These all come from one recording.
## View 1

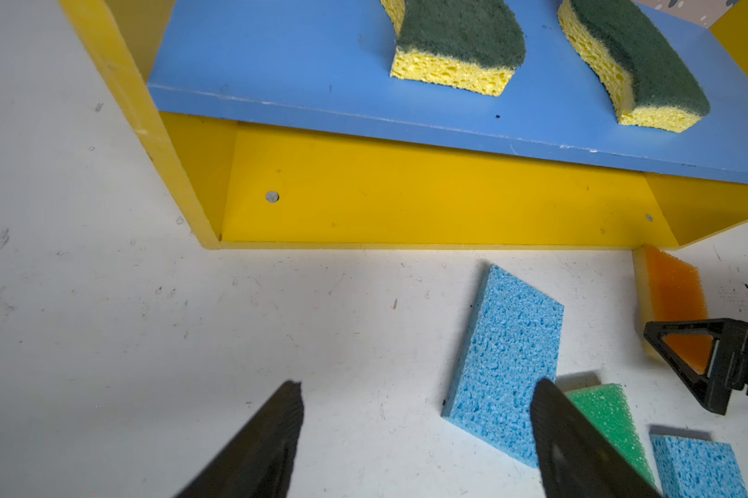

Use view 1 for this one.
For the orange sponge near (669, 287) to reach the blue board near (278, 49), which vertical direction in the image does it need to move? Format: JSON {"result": "up"}
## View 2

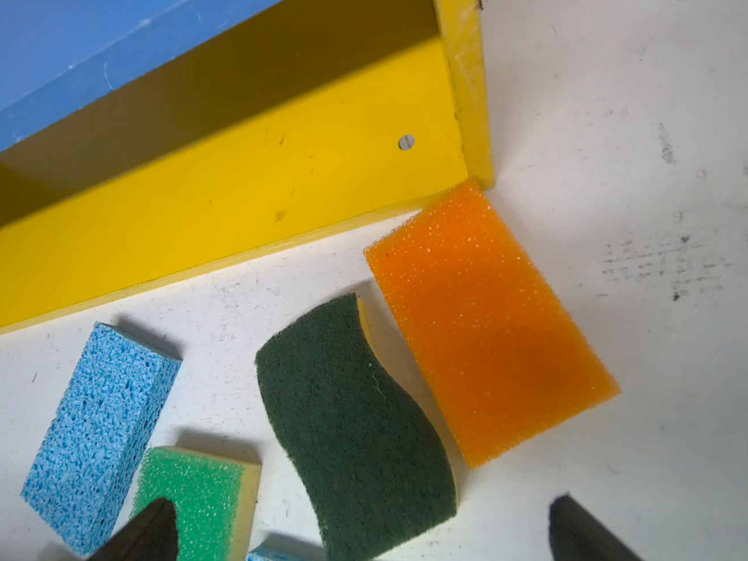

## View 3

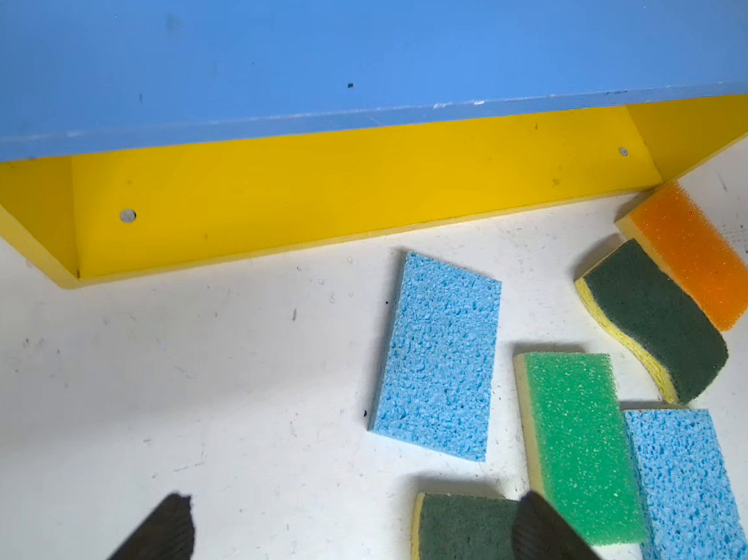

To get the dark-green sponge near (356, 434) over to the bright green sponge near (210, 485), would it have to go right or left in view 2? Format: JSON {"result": "left"}
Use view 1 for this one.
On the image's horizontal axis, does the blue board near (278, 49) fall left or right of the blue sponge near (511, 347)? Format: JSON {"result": "left"}
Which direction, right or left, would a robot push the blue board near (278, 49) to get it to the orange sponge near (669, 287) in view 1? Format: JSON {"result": "right"}
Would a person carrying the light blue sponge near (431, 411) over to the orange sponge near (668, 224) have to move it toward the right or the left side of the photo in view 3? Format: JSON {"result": "right"}
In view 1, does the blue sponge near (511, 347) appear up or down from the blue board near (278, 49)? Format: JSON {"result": "down"}
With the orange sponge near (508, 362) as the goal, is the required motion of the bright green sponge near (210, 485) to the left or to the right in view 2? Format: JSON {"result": "right"}
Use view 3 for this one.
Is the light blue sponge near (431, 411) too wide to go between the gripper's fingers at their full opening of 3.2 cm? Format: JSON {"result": true}
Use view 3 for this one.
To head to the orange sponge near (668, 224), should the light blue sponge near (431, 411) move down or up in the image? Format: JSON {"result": "up"}
